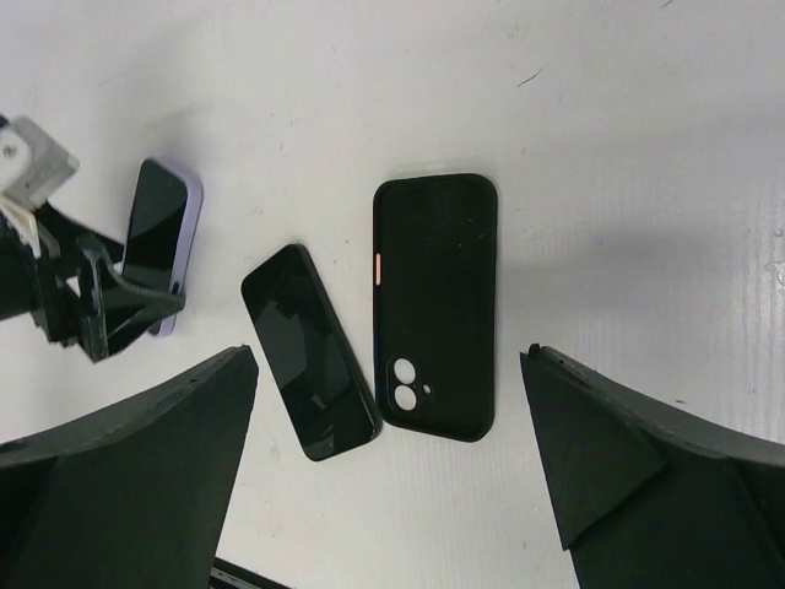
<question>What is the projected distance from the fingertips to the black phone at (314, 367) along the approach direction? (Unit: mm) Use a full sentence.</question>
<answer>The approach depth from the fingertips to the black phone at (314, 367) is about 92 mm.</answer>
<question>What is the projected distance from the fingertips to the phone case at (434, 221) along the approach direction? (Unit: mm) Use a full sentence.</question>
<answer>The approach depth from the fingertips to the phone case at (434, 221) is about 127 mm.</answer>
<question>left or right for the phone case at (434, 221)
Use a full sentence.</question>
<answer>Relative to my fingers, the phone case at (434, 221) is on my right.</answer>
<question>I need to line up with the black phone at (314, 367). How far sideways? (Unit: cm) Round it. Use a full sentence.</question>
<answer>The lateral offset of the black phone at (314, 367) from the gripper fingertips is 5 cm left.</answer>
